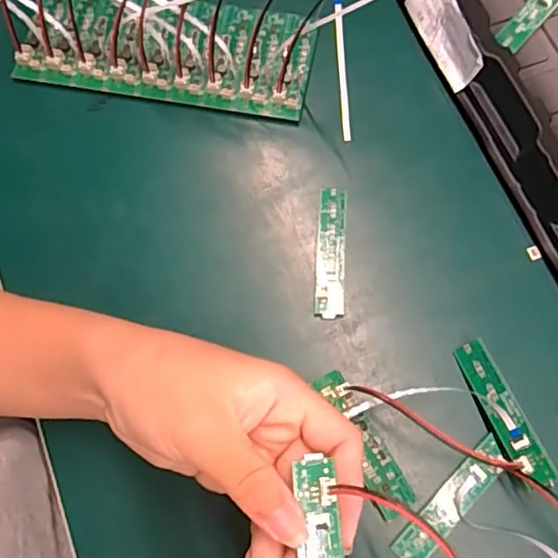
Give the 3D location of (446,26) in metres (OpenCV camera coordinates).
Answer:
(0.110, -0.165, 0.369)

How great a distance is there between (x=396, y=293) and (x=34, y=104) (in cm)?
27.5

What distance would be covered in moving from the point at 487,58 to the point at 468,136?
51mm

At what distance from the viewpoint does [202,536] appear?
307 mm

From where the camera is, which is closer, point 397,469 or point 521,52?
point 397,469

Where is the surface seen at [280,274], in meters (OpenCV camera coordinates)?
(0.001, -0.003, 0.344)

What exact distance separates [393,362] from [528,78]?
213mm

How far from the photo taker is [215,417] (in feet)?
0.71

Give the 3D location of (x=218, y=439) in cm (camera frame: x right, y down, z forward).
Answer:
(-2.3, 6.0, 21.4)

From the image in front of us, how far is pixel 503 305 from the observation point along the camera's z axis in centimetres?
33.7

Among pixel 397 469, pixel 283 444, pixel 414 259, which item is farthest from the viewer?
pixel 414 259

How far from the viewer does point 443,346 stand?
329mm

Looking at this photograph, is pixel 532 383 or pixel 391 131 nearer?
pixel 532 383

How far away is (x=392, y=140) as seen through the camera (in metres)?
0.38

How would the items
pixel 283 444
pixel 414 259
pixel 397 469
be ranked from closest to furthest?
pixel 283 444 < pixel 397 469 < pixel 414 259

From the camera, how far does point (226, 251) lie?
351 millimetres

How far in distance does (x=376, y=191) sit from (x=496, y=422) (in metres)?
0.16

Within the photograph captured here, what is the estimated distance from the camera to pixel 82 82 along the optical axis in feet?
1.29

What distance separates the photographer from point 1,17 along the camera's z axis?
1.223ft

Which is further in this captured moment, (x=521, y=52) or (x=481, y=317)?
(x=521, y=52)

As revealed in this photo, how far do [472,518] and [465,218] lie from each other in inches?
7.00

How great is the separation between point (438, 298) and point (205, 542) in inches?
7.55

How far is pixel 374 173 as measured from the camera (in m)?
0.37
